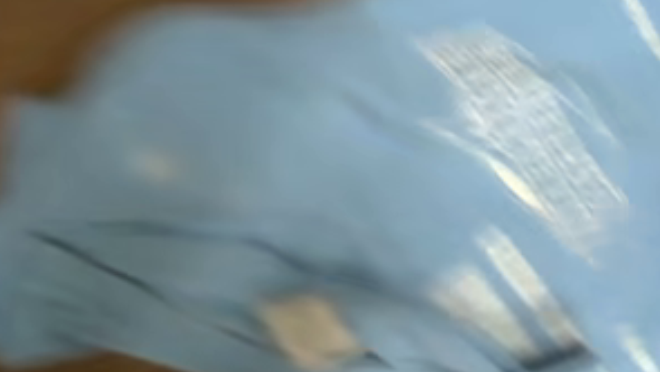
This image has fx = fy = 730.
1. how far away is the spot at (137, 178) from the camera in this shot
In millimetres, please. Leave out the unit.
319
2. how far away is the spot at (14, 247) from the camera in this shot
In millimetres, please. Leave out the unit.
319
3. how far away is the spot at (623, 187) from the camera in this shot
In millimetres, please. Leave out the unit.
323
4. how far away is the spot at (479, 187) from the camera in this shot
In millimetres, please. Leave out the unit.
322
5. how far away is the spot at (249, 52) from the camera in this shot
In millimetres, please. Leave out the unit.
318
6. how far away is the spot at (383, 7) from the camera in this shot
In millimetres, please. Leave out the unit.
319
